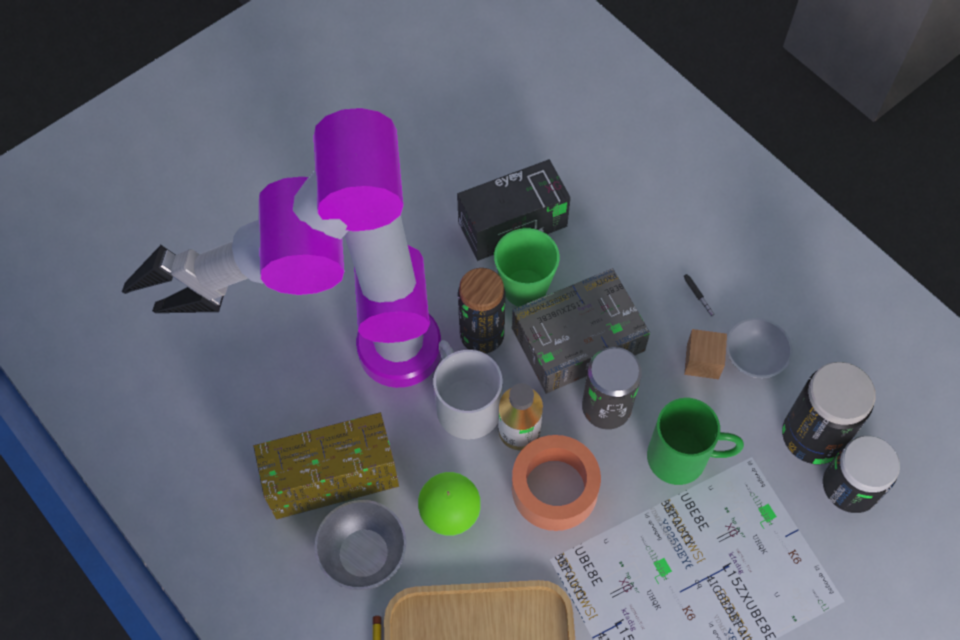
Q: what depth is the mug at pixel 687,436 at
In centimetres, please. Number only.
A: 157
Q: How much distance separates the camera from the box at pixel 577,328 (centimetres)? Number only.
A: 158
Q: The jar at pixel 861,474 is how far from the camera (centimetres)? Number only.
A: 145
